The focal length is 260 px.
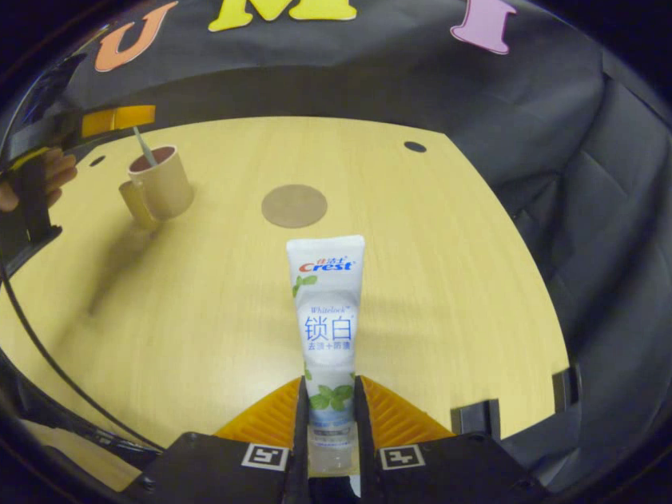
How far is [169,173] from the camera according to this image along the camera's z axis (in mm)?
253

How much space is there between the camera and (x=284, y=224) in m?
0.292

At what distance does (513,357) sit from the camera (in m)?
0.206

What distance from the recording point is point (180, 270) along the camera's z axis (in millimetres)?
241

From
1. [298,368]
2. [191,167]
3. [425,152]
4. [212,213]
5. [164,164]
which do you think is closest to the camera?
[298,368]

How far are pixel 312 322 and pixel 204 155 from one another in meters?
0.429

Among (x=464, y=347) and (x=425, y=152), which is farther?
(x=425, y=152)

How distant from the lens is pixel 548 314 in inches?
9.64

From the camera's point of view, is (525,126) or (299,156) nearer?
(299,156)

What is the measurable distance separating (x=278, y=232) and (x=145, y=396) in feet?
0.807

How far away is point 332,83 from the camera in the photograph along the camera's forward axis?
466 millimetres

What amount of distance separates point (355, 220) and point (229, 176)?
20.7cm

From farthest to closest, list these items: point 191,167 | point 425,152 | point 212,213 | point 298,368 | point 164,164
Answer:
point 425,152 > point 191,167 > point 212,213 > point 164,164 > point 298,368

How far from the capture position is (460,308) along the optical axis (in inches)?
9.46

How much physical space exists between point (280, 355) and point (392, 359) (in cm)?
9.8

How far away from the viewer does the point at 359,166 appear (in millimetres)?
389

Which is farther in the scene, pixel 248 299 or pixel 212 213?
pixel 212 213

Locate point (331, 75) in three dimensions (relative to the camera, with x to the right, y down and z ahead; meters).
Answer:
(-0.011, -0.454, 0.447)

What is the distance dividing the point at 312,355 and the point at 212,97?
66.3cm

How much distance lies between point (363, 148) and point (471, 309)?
0.360 metres

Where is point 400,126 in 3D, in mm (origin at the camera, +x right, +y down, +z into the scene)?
(158, -355, 551)

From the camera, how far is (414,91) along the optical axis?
0.474m

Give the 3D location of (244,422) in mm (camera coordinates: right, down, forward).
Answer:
(-38, 79, 78)
